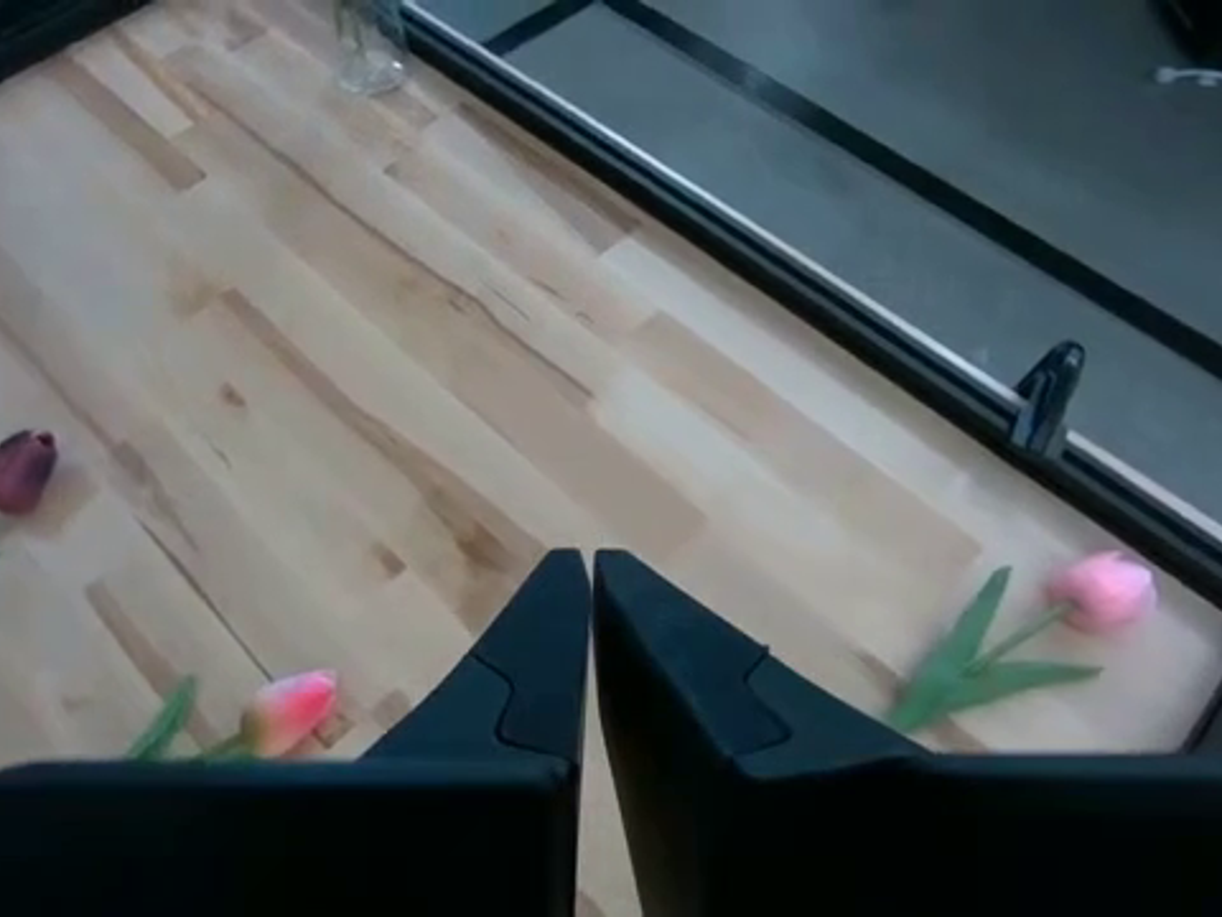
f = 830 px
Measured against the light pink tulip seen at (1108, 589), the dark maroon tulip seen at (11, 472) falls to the left in the image.
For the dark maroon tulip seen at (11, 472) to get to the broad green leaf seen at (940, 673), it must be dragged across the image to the right.
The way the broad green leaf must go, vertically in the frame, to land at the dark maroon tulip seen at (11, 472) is up.
